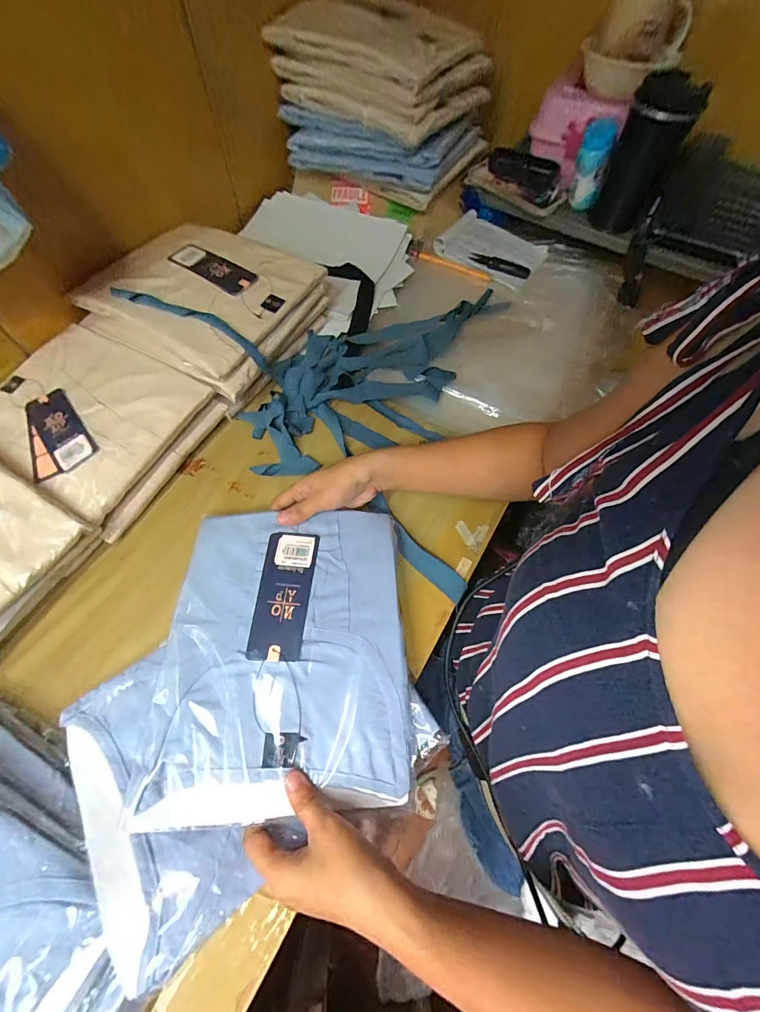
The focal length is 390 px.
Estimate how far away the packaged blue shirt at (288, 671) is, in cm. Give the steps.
Edge pixels: (267, 514), (267, 821)
Actual size ≈ 27.2 cm
Apparent size = 821 - 514 = 307 px
Distance = focal length · actual size / apparent size = 390 · 27.2 / 307 = 34.6 cm
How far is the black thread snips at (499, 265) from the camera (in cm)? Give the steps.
Edge pixels: (469, 256), (530, 274)
Actual size ≈ 10.2 cm
Apparent size = √((530 - 469)² + (274 - 256)²) = 64 px
Distance = focal length · actual size / apparent size = 390 · 10.2 / 64 = 62.2 cm
